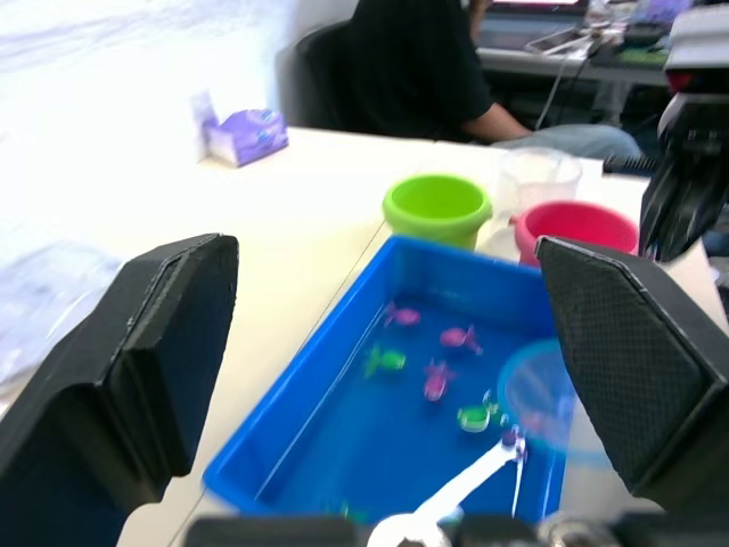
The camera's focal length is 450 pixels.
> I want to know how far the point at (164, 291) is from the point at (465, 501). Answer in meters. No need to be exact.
Approximately 0.28 meters.
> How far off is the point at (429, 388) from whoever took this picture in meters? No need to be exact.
Approximately 0.38 meters.
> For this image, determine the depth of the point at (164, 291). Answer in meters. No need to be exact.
Approximately 0.07 meters.
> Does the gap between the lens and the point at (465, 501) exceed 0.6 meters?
No.
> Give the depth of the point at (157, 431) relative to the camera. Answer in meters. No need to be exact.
Approximately 0.07 meters.
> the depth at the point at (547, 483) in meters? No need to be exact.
Approximately 0.27 meters.
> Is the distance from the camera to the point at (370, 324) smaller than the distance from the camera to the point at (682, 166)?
No.
